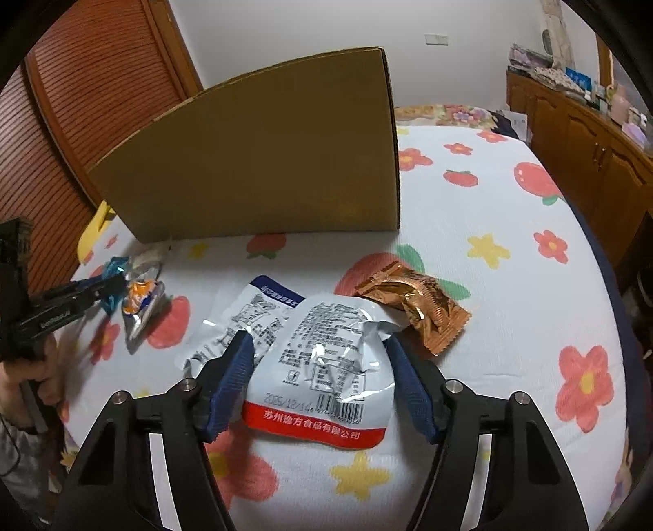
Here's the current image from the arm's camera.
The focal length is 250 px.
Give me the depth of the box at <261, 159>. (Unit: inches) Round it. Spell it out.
six inches
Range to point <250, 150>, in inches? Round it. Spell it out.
five inches
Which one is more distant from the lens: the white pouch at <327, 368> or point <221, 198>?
point <221, 198>
